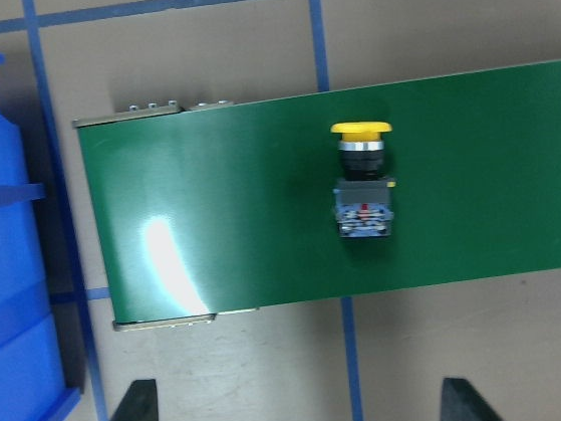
distance from camera to the point at (40, 86) (cm):
39.8
shallower of the point at (28, 171) and the point at (394, 251):
point at (394, 251)
the point at (135, 291) depth from viewpoint (cm):
34.9
the point at (135, 291)–the point at (464, 116) distance (cm):
27.5
camera range to the point at (464, 116) (cm):
34.1
range to the point at (30, 393) (cm):
36.4
real distance the point at (28, 171) to the point at (394, 251) (cm):
31.9
the point at (474, 265) depth value (cm):
35.2
